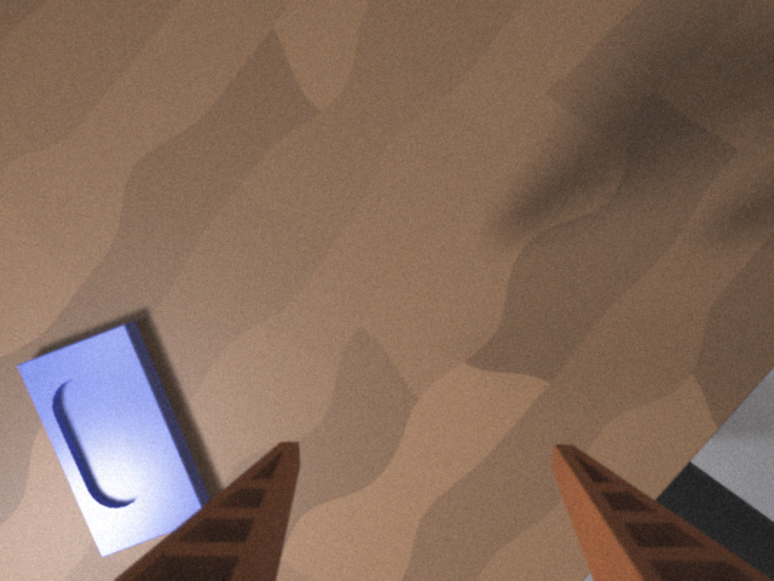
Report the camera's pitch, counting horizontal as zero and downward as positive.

85°.

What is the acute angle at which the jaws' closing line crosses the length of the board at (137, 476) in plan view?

69°.

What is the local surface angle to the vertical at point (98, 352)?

90°.

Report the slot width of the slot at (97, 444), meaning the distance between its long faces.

0.9 inches.

